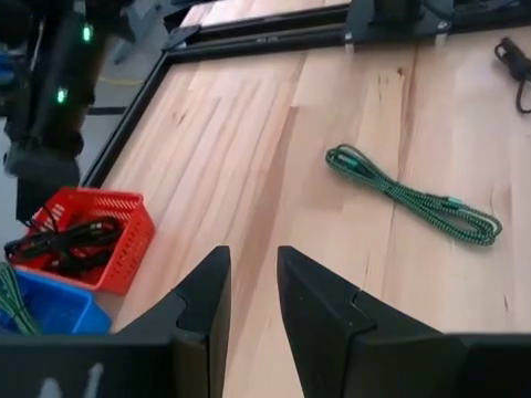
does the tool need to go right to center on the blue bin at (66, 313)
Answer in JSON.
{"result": false}

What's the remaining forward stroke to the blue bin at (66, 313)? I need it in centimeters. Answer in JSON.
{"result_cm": 23.4}

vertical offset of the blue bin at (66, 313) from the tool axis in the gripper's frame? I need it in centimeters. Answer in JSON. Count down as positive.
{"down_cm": 19.7}

